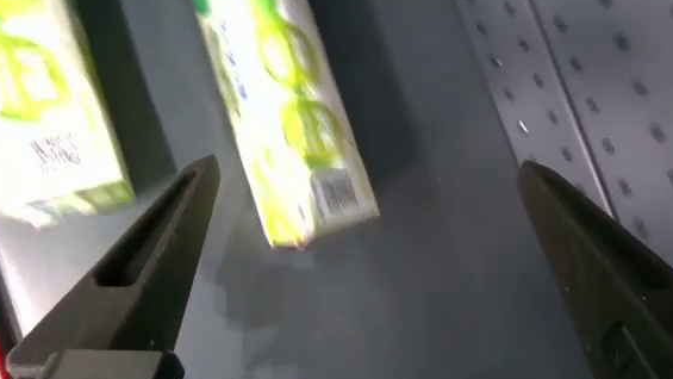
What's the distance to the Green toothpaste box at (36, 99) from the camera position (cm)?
13.8 centimeters

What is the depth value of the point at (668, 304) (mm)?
70 millimeters

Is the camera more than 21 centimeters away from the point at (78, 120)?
no

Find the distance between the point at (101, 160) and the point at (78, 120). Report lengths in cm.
1.6 centimeters

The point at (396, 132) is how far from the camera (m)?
0.264 meters

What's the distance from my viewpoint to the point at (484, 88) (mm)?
284 millimeters

